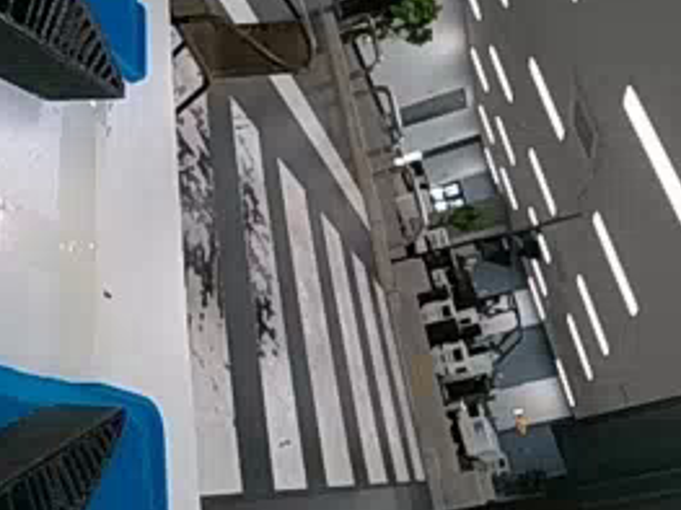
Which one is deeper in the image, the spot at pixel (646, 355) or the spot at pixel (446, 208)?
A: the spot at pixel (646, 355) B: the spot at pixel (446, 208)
B
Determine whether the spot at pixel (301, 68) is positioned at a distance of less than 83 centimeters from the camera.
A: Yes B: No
B
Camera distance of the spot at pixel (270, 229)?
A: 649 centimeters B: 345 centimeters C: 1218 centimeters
B
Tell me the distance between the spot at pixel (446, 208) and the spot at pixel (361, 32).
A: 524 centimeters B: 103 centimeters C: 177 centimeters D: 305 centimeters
D
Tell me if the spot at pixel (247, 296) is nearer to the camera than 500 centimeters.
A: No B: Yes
B
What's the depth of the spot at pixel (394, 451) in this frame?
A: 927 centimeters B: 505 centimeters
B
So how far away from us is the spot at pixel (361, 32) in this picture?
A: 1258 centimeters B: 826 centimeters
B
